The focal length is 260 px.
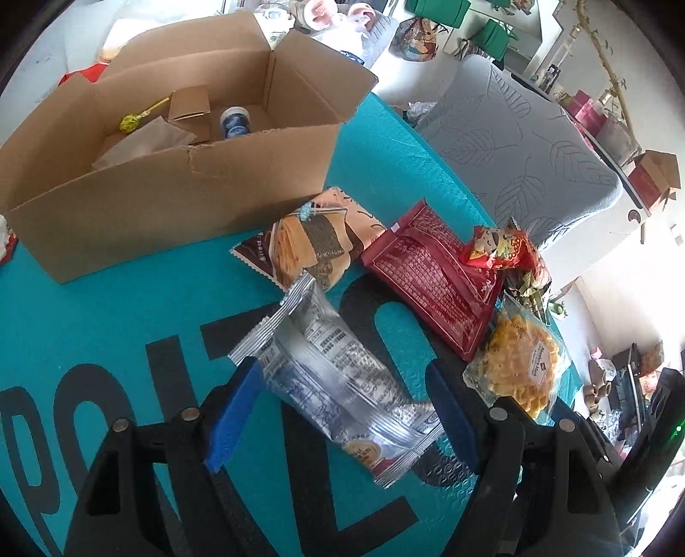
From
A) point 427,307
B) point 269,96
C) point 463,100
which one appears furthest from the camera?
point 463,100

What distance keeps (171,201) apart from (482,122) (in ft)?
1.88

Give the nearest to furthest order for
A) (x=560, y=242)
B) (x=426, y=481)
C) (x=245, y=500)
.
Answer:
1. (x=245, y=500)
2. (x=426, y=481)
3. (x=560, y=242)

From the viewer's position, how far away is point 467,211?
28.0 centimetres

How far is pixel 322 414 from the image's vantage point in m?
0.13

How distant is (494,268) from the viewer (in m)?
0.18

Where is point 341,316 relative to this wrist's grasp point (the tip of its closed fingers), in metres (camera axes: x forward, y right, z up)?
(0.043, 0.000, 0.017)

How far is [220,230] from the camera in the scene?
0.553 ft

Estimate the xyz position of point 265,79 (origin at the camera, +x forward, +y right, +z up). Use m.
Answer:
(0.250, -0.099, 0.274)

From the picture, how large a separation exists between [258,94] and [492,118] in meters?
0.45

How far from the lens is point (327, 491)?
118mm

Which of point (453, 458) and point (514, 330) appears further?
point (514, 330)

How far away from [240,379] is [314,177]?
0.439ft

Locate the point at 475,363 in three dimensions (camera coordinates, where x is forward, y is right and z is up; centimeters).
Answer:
(17.8, 10.3, -5.7)

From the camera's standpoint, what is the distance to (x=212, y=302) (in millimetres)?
153

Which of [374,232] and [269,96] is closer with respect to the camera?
[374,232]

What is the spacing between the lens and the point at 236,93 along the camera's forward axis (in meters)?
0.25

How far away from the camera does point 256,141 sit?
4.53 inches

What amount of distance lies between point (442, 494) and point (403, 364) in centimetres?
10.0

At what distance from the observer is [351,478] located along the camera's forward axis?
12.5cm

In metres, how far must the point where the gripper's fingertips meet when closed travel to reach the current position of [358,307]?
0.06

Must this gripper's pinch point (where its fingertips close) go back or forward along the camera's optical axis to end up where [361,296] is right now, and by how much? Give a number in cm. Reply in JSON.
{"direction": "forward", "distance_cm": 5.4}

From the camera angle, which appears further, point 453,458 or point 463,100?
point 463,100

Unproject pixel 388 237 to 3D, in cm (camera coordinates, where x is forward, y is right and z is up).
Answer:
(19.3, 3.6, 3.9)

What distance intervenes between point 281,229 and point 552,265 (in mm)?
1649

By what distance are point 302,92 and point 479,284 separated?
221mm

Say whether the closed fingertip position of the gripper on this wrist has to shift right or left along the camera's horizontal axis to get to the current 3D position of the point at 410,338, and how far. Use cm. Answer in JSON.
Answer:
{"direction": "right", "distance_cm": 4.9}
